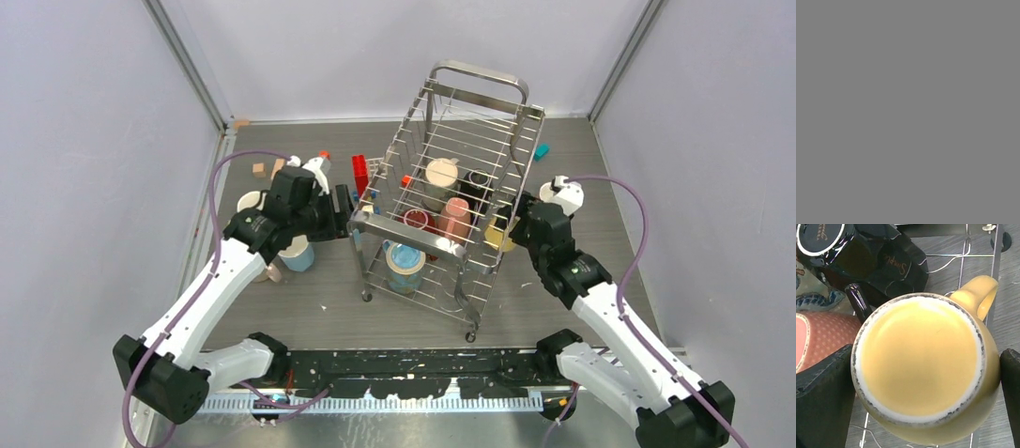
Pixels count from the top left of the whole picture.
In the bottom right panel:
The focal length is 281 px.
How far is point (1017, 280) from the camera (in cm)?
31.2
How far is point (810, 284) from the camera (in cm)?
25.9
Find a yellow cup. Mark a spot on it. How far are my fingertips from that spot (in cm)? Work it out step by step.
Where the fingertips would meet: pixel (930, 354), depth ≈ 14.9 cm
Yellow cup: pixel (920, 357), depth ≈ 11.7 cm
Ahead = object depth − fingertip depth = 11.7 − 14.9 = -3.2 cm
Right of the fingertips ≈ -0.3 cm
Down from the fingertips ≈ -0.3 cm
Total distance = √(ahead² + right² + down²) = √((-3.2)² + (-0.3)² + (-0.3)²) = 3.2 cm
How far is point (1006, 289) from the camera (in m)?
0.31
